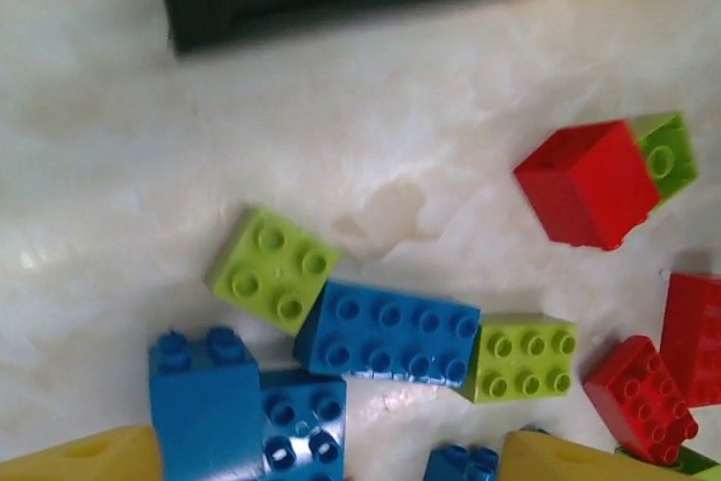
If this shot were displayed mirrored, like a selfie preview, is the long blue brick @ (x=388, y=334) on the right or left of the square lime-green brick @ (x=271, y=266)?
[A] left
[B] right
[A]
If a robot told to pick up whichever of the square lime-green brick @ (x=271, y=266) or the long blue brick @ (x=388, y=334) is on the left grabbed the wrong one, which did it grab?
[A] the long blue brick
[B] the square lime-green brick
[A]
